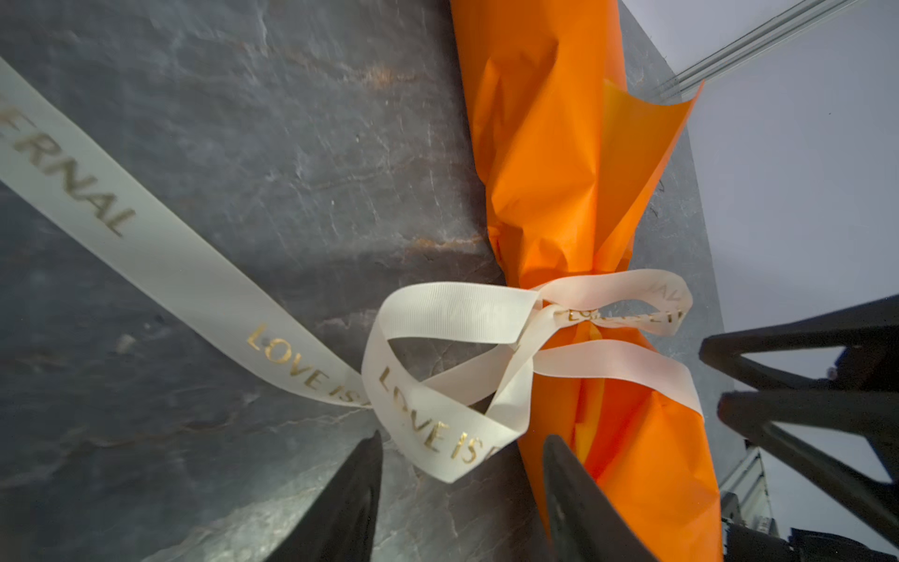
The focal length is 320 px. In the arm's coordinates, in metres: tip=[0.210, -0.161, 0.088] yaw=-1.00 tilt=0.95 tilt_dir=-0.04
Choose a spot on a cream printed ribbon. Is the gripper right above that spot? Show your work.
Cream printed ribbon: at (452, 312)
Spot straight below the gripper: (411, 446)
Offset right in the picture ≈ 0.024 m
Offset up in the picture ≈ 0.047 m
Picture right, in the arm's axes = (cos(yaw), sin(yaw)) = (cos(-1.00), sin(-1.00)) = (0.540, -0.841)
Picture up, in the arm's axes = (-sin(yaw), cos(yaw)) = (0.841, 0.540)
Move = offset right × picture right + offset up × picture up = 0.024 × (0.540, -0.841) + 0.047 × (0.841, 0.540) = (0.052, 0.005) m
New position = tip + move = (0.210, -0.161) + (0.052, 0.005) = (0.262, -0.156) m
Length of the move = √(0.052² + 0.005²) = 0.052 m
Lined up (within 0.02 m)? 0.052 ≥ 0.02, so no
